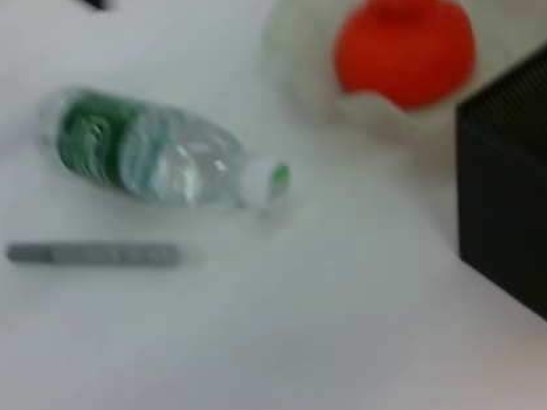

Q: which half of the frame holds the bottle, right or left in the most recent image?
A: Left
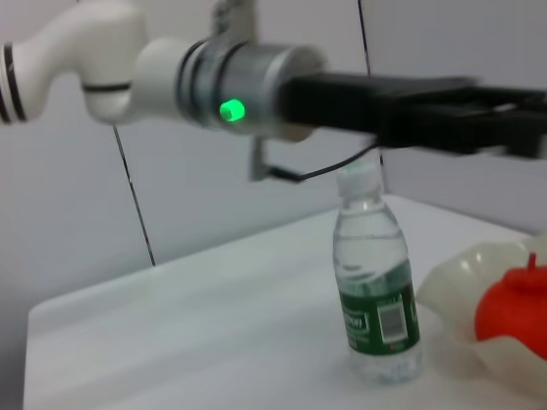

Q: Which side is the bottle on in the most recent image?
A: Right
